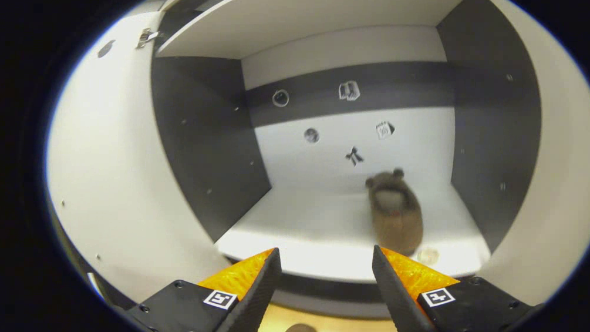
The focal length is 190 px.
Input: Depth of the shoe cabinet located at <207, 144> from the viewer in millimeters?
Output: From the viewpoint of this photo, the shoe cabinet located at <207, 144> is 359 mm away.
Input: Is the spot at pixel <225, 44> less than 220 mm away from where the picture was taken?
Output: No
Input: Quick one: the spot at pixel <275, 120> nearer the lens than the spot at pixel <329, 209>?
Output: No
